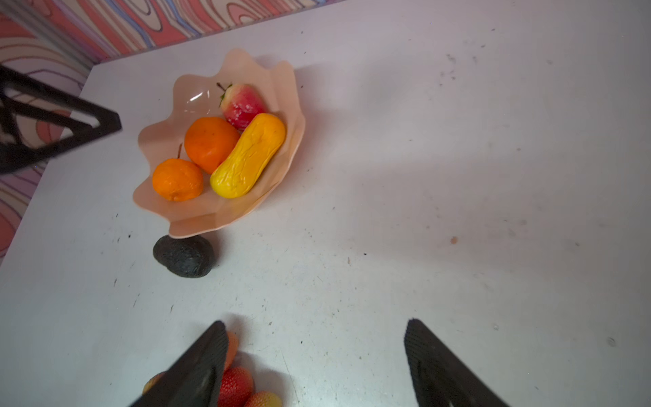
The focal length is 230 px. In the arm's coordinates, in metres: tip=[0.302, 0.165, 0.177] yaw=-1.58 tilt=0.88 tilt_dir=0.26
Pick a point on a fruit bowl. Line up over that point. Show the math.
Fruit bowl: at (209, 212)
Going straight down, the gripper lands at: (358, 310)
Gap right in the image ≈ -0.186 m
Gap up in the image ≈ 0.111 m
Image right, in the arm's axes = (cos(yaw), sin(yaw)) = (cos(-1.58), sin(-1.58)) = (-0.009, -1.000)
Image up, in the arm's axes = (-sin(yaw), cos(yaw)) = (1.000, -0.009)
Move = gap right * image right + gap up * image up = -0.186 * (-0.009, -1.000) + 0.111 * (1.000, -0.009) = (0.113, 0.185) m
Goal = tip + move = (0.302, 0.165) + (0.113, 0.185) = (0.415, 0.350) m
Distance to move = sqrt(0.113^2 + 0.185^2) = 0.217 m
Already lined up (within 0.02 m)? 0.217 >= 0.02, so no
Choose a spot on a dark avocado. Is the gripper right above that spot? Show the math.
Dark avocado: at (186, 256)
Going straight down, the gripper lands at: (358, 310)
Gap right in the image ≈ -0.195 m
Gap up in the image ≈ 0.055 m
Image right, in the arm's axes = (cos(yaw), sin(yaw)) = (cos(-1.58), sin(-1.58)) = (-0.009, -1.000)
Image up, in the arm's axes = (-sin(yaw), cos(yaw)) = (1.000, -0.009)
Move = gap right * image right + gap up * image up = -0.195 * (-0.009, -1.000) + 0.055 * (1.000, -0.009) = (0.057, 0.195) m
Goal = tip + move = (0.302, 0.165) + (0.057, 0.195) = (0.359, 0.360) m
Distance to move = sqrt(0.057^2 + 0.195^2) = 0.203 m
Lined up (within 0.02 m)? 0.203 >= 0.02, so no
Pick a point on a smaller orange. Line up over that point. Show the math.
Smaller orange: at (177, 178)
Going straight down, the gripper lands at: (358, 310)
Gap right in the image ≈ -0.217 m
Gap up in the image ≈ 0.149 m
Image right, in the arm's axes = (cos(yaw), sin(yaw)) = (cos(-1.58), sin(-1.58)) = (-0.009, -1.000)
Image up, in the arm's axes = (-sin(yaw), cos(yaw)) = (1.000, -0.009)
Move = gap right * image right + gap up * image up = -0.217 * (-0.009, -1.000) + 0.149 * (1.000, -0.009) = (0.151, 0.216) m
Goal = tip + move = (0.302, 0.165) + (0.151, 0.216) = (0.453, 0.381) m
Distance to move = sqrt(0.151^2 + 0.216^2) = 0.264 m
Already lined up (within 0.02 m)? 0.264 >= 0.02, so no
